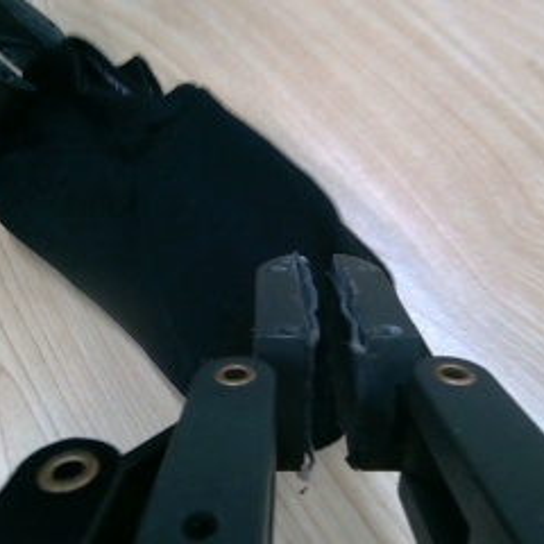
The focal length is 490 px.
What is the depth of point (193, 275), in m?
0.17
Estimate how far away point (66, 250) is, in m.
0.18
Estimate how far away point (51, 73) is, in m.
0.21
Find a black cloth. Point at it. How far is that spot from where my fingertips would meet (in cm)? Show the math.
Where the fingertips would meet: at (314, 300), depth ≈ 11.2 cm
Black cloth: at (141, 187), depth ≈ 18.6 cm
Ahead = object depth - fingertip depth = 18.6 - 11.2 = 7.4 cm
Right of the fingertips ≈ -5.9 cm
Down from the fingertips ≈ -3.9 cm
Distance = √(ahead² + right² + down²) = √(7.4² + (-5.9)² + (-3.9)²) = 10.2 cm
